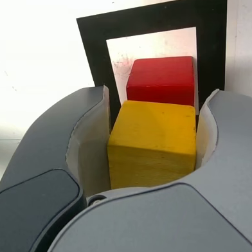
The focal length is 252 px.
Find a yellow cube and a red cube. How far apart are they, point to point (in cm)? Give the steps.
Yellow cube: at (152, 144), depth ≈ 10.8 cm
Red cube: at (161, 79), depth ≈ 15.3 cm
Offset across the image ≈ 3.6 cm
Depth offset = 15.3 - 10.8 = 4.5 cm
Total distance = sqrt(offset across the image^2 + depth offset^2) = sqrt(3.6^2 + 4.5^2) = 5.8 cm
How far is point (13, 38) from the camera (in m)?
0.198
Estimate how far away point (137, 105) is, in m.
0.132
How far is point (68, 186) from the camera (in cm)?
7.0
